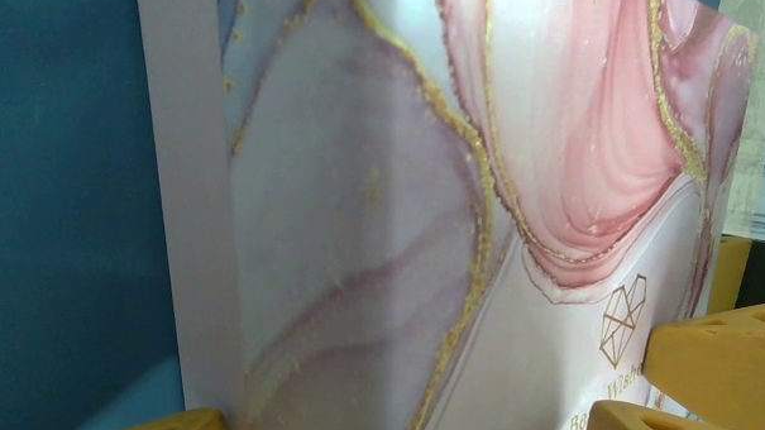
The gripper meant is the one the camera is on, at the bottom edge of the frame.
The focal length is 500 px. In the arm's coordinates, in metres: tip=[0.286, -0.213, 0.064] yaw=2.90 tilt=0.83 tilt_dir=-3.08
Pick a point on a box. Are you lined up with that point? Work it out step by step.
Box: pixel (378, 262)
Where the gripper would land if lowered vertically: (403, 425)
Offset right in the picture ~ -0.027 m
Offset up in the picture ~ 0.041 m
Picture right, in the arm's axes = (cos(yaw), sin(yaw)) = (cos(2.90), sin(2.90)) = (-0.971, 0.239)
Picture up, in the arm's axes = (-sin(yaw), cos(yaw)) = (-0.239, -0.971)
Move = offset right * picture right + offset up * picture up = -0.027 * (-0.971, 0.239) + 0.041 * (-0.239, -0.971) = (0.016, -0.046) m
Goal = tip + move = (0.286, -0.213) + (0.016, -0.046) = (0.302, -0.259) m
Distance to move = sqrt(0.016**2 + (-0.046)**2) = 0.049 m
Lined up (within 0.02 m)? 0.049 >= 0.02, so no
